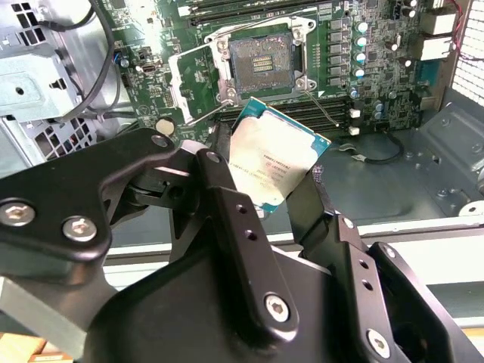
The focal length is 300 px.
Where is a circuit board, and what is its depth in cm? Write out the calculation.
Location: (352, 66)
Edge pixels: (122, 71), (419, 71)
Size in the image = 419 - 122 = 297 px
Real size ≈ 29.3 cm
Depth = focal length * real size / size in the image = 300 * 29.3 / 297 = 29.6 cm
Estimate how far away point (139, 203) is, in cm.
10.2
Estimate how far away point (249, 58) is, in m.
0.286
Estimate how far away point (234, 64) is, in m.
0.288
